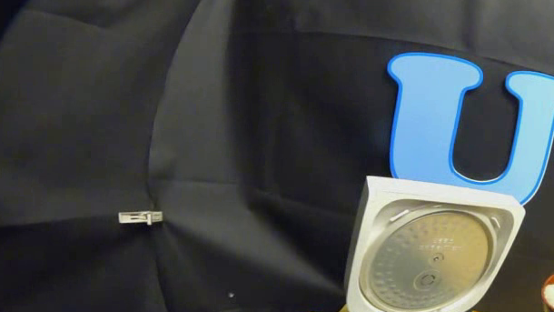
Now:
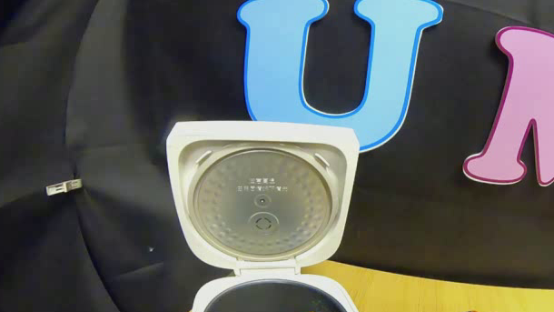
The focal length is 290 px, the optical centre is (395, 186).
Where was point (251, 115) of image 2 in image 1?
[393, 172]
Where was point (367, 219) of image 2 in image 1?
hidden
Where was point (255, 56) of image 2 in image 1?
[405, 115]
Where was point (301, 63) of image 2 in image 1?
[453, 128]
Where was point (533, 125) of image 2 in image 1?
out of view
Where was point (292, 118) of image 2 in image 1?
[438, 180]
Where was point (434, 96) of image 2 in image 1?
out of view
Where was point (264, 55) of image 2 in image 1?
[416, 116]
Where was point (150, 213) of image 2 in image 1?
[238, 258]
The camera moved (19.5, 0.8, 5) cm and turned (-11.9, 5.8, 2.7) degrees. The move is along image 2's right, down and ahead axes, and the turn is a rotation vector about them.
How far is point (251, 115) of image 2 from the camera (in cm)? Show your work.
In image 1: (393, 172)
Lens distortion: too large to triangulate
Estimated depth ≈ 45.8 cm
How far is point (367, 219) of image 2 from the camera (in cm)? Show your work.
In image 1: hidden, so can't triangulate
Estimated depth ≈ 57.5 cm
